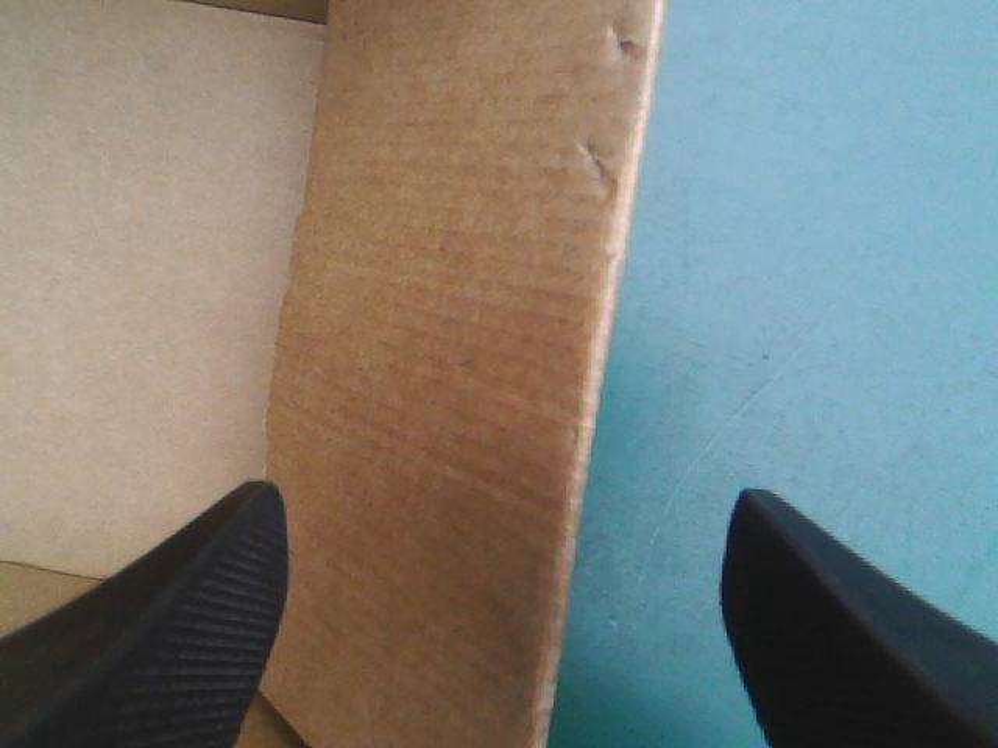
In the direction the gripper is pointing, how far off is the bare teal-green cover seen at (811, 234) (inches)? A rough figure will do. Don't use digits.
five inches
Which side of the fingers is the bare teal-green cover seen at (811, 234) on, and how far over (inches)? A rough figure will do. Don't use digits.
right by four inches
